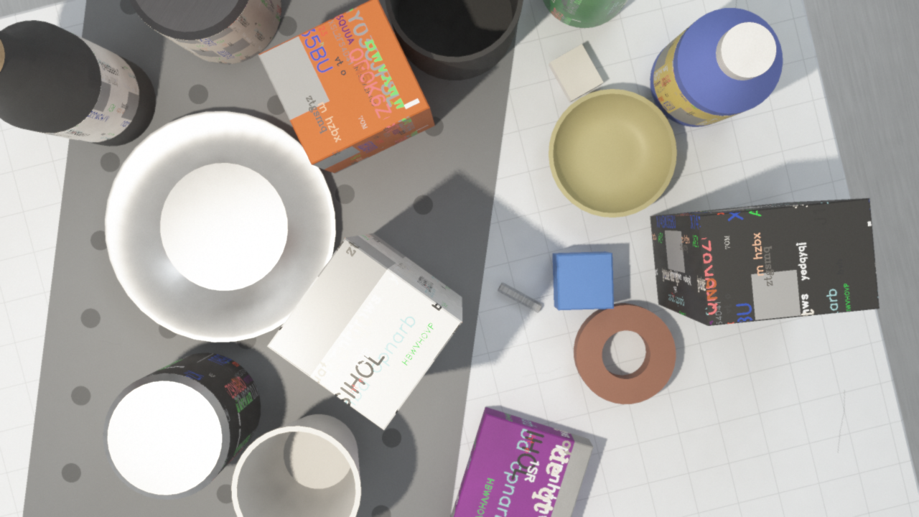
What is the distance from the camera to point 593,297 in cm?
72.6

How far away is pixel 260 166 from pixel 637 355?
0.282m

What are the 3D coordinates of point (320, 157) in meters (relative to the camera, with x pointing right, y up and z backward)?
(-0.078, 0.057, -0.634)

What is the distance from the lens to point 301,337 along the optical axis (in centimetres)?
57.7

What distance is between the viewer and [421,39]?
751 mm

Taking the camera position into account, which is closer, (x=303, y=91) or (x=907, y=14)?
(x=303, y=91)

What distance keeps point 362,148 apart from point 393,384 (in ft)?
0.550

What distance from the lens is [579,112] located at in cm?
74.4

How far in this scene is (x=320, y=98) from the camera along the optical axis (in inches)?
24.93

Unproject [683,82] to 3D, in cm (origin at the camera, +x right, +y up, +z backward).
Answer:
(13.1, 10.3, -65.9)

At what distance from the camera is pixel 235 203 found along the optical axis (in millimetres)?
755

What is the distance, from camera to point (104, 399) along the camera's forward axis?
764mm

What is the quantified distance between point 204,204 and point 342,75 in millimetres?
174

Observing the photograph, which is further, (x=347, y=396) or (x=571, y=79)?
(x=571, y=79)

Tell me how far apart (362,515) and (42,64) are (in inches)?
14.23

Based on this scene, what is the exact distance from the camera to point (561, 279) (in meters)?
0.726

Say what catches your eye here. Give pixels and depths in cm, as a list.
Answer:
- bottle (716, 68): 63.6 cm
- cup (299, 472): 76.1 cm

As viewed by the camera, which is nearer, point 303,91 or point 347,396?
point 347,396
